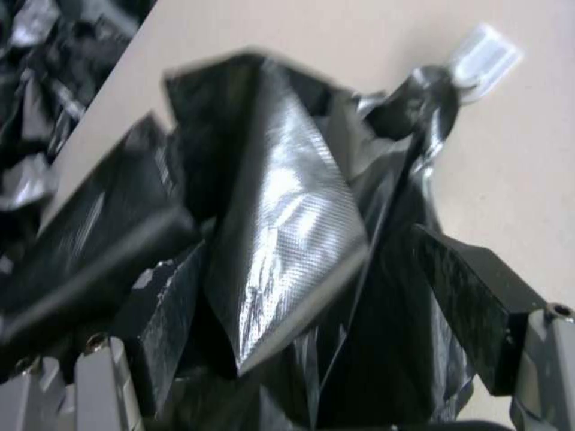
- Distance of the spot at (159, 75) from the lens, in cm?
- 56.6 cm.
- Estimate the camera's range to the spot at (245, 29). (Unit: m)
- 0.452 m.
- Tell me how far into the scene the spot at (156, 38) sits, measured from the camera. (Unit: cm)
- 60.5 cm.
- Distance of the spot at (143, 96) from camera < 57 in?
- Yes.
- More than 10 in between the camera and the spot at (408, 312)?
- No.
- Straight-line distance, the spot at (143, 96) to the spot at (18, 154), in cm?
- 26.3 cm.
